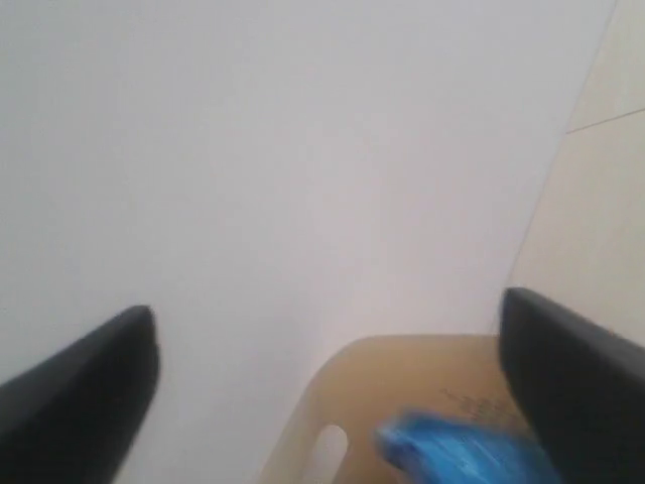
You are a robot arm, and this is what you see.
Operator: The surface at x=594, y=18 from the surface at x=508, y=243, distance? (in inches)
Robot: About 15.8 inches.
Operator: I'm trying to tell which is farther from the camera, the bag at x=454, y=455 or the surface at x=277, y=333.
Robot: The surface at x=277, y=333.
Operator: Let me check the distance from the bag at x=454, y=455 to the surface at x=277, y=333. (in inches)
Robot: About 6.2 inches.
Operator: how far is it the surface at x=197, y=332 to the surface at x=570, y=454
(in inches)
Robot: About 10.6 inches.
Operator: Estimate the camera's range to the surface at x=594, y=18. (in inches)
Robot: About 27.9 inches.
Operator: For the surface at x=379, y=182 and the surface at x=74, y=444, how much farther from the camera is the first? (in inches)
Robot: About 13.8 inches.
Operator: How far away does the surface at x=508, y=243 sit from the point where this was shot? (in inches)
Robot: About 21.0 inches.
